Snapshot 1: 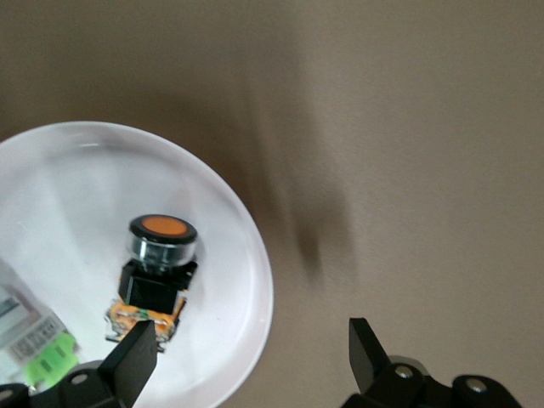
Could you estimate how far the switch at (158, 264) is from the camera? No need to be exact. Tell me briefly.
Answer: The switch at (158, 264) appears at a camera distance of 16cm.
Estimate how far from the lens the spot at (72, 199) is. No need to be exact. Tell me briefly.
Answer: The depth at the spot at (72, 199) is 19cm.
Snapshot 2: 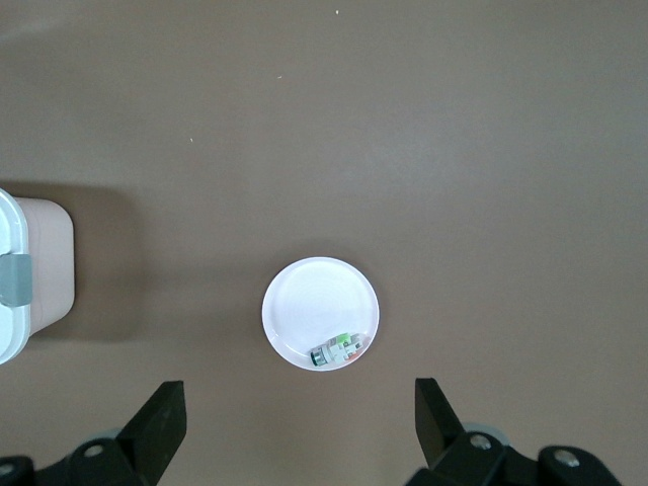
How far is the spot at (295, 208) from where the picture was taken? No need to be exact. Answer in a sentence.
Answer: Along the camera's viewing axis, the spot at (295, 208) is 62cm out.
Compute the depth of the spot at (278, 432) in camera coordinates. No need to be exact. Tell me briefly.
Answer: Measured from the camera, the spot at (278, 432) is 65cm away.
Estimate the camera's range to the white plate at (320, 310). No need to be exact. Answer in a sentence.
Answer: The picture puts the white plate at (320, 310) at a depth of 63cm.
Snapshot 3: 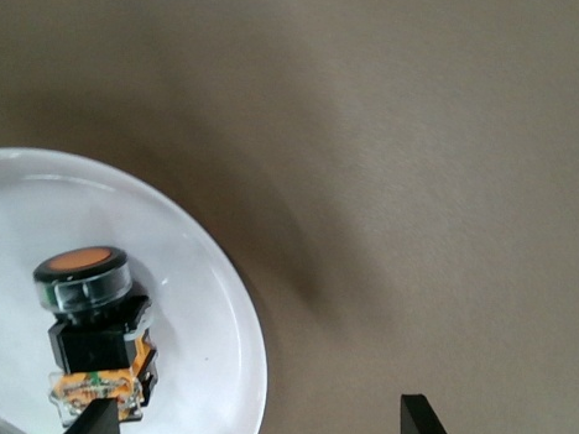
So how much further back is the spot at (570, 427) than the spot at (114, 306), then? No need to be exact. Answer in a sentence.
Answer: The depth of the spot at (570, 427) exceeds that of the spot at (114, 306) by 4cm.
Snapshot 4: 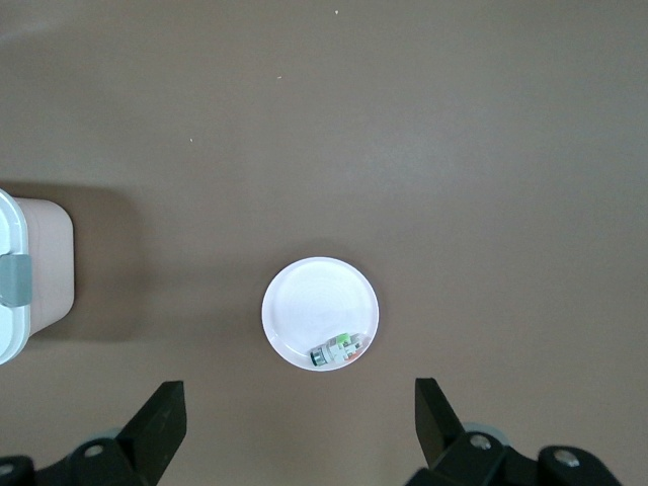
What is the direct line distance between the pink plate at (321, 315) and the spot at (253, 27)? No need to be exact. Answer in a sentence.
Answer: The pink plate at (321, 315) and the spot at (253, 27) are 46cm apart.
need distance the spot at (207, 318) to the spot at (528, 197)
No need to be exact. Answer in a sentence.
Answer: The real-world distance between the spot at (207, 318) and the spot at (528, 197) is approximately 54cm.
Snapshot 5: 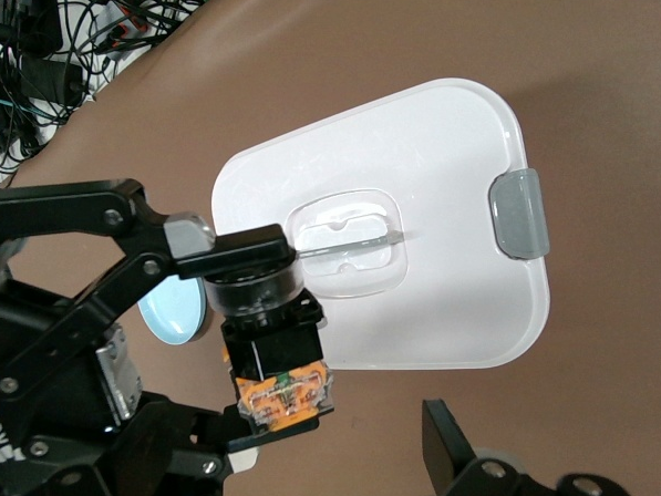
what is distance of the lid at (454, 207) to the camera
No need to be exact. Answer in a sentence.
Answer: The camera sees the lid at (454, 207) at a depth of 35cm.
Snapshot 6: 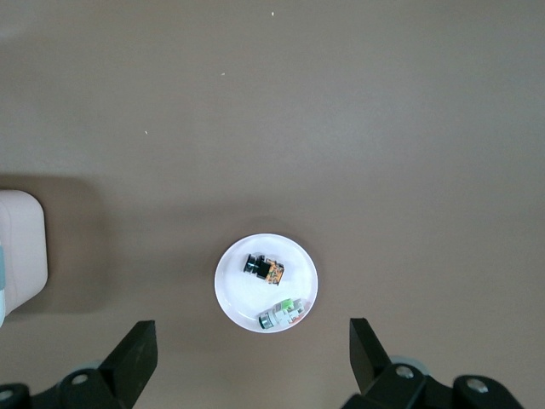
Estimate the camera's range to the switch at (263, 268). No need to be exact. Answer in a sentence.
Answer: Relative to the camera, the switch at (263, 268) sits at a depth of 57cm.
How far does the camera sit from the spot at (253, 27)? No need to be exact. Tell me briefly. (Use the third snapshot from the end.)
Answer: The spot at (253, 27) lies at roughly 59cm from the camera.
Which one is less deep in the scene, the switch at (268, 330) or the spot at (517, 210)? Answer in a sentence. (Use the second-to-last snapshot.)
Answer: Of the switch at (268, 330) and the spot at (517, 210), the one in front from the camera's view is the switch at (268, 330).
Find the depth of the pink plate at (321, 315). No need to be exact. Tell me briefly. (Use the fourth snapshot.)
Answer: The pink plate at (321, 315) is at a depth of 63cm.
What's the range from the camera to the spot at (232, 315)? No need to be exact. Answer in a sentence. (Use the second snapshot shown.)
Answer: The camera sees the spot at (232, 315) at a depth of 64cm.
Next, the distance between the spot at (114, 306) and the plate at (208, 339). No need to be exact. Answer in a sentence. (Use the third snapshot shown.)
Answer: The real-world distance between the spot at (114, 306) and the plate at (208, 339) is approximately 5cm.
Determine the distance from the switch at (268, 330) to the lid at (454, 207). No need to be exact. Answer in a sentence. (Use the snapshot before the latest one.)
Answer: The distance from the switch at (268, 330) to the lid at (454, 207) is 26cm.
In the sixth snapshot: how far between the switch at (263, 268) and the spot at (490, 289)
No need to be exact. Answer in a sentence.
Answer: A straight line from the switch at (263, 268) to the spot at (490, 289) would be 42cm long.
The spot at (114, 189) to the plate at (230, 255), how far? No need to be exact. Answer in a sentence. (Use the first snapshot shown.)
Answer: The direct distance between the spot at (114, 189) and the plate at (230, 255) works out to 8cm.
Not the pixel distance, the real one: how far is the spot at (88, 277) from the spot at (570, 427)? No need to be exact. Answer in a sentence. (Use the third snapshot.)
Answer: The direct distance between the spot at (88, 277) and the spot at (570, 427) works out to 23cm.
